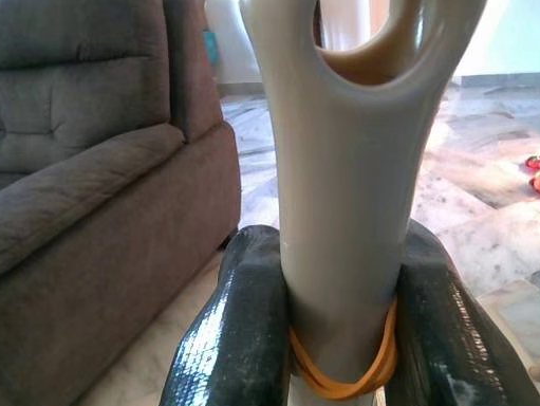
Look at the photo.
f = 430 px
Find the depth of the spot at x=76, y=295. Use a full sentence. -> The spot at x=76, y=295 has a depth from the camera of 94.0 cm.
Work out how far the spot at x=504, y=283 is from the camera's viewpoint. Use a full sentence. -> The depth of the spot at x=504, y=283 is 119.2 cm.
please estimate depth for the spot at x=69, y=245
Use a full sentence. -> From where the picture was taken, the spot at x=69, y=245 is about 91.8 cm away.
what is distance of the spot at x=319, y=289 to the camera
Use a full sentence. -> From the lens, the spot at x=319, y=289 is about 6.8 cm away.
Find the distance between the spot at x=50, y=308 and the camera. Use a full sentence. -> Seen from the camera, the spot at x=50, y=308 lies at a depth of 90.2 cm.
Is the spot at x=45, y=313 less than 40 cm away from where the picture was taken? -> No
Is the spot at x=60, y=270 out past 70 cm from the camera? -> Yes
